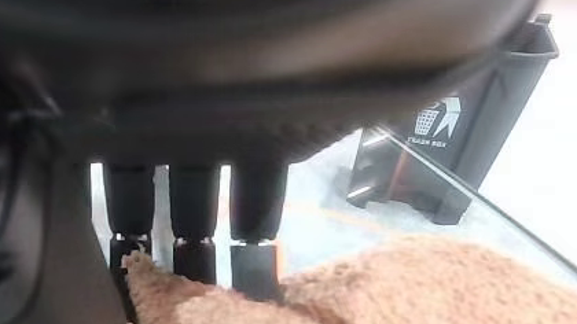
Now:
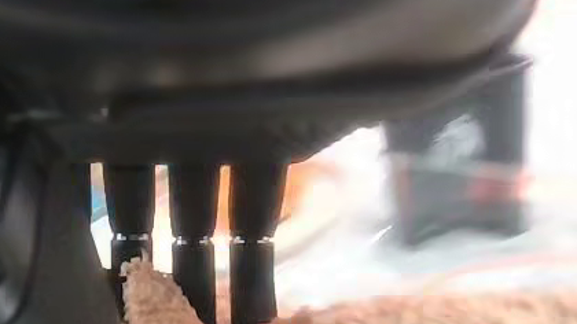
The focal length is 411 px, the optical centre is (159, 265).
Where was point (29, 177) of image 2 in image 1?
on the gripper
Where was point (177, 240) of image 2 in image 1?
on the gripper
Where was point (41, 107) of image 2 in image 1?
on the gripper
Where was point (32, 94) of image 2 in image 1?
on the gripper
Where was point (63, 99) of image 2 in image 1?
on the gripper
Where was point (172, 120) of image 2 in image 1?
on the gripper
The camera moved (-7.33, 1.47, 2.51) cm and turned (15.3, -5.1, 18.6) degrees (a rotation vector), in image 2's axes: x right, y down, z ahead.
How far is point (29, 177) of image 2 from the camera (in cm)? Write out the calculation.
Same point in image 1: it moves with the camera, so can't triangulate
Depth ≈ 6.0 cm
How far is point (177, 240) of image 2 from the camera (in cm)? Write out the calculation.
Same point in image 1: it moves with the camera, so can't triangulate
Depth ≈ 12.0 cm
